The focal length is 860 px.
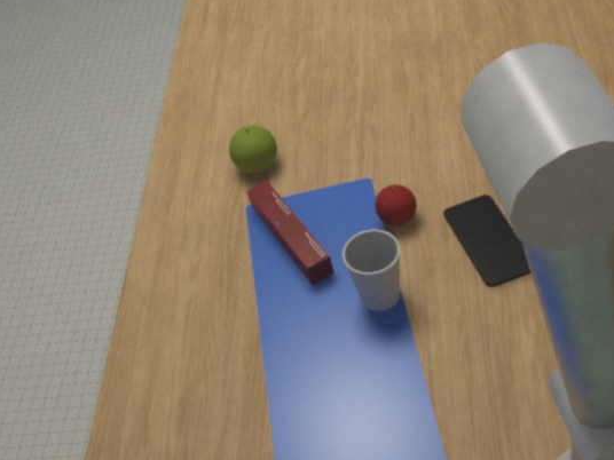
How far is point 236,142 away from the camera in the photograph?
4.431ft

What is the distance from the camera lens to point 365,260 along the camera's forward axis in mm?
1166

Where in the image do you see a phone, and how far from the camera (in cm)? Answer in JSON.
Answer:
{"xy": [488, 240], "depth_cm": 120.0}

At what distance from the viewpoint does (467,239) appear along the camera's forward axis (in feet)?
3.964

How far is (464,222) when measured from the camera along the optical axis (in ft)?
4.036

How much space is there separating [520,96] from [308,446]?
65.8 centimetres

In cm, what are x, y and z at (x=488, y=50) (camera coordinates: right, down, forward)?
(31.4, -31.0, 148.6)

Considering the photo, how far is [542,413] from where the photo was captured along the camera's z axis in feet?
3.357

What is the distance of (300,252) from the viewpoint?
1.208 meters

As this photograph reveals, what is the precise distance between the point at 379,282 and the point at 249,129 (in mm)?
384

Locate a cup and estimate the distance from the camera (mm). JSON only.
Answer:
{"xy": [372, 259], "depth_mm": 1168}

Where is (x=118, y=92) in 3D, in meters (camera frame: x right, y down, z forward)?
(-0.572, -0.419, 2.634)

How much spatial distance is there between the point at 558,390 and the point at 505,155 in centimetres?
38.1

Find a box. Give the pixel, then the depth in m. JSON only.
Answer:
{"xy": [290, 232], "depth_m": 1.236}

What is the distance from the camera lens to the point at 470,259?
3.906 feet

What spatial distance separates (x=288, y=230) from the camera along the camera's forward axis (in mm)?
1240

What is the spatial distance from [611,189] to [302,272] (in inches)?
30.03
